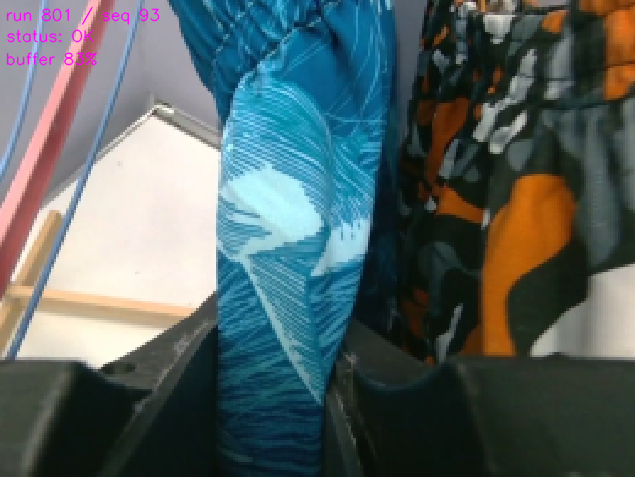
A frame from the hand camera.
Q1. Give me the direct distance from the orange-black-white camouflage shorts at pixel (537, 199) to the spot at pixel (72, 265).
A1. 60 cm

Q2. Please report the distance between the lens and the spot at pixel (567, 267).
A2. 10 cm

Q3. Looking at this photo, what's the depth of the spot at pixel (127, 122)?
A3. 74 cm

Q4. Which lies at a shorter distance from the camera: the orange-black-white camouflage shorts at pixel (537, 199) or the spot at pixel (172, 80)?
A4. the orange-black-white camouflage shorts at pixel (537, 199)

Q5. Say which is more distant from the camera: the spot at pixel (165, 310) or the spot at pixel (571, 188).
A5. the spot at pixel (165, 310)

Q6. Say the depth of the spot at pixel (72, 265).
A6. 57 cm

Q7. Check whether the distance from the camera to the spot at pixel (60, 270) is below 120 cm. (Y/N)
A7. Y

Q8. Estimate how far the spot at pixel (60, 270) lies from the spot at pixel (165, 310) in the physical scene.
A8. 18 cm

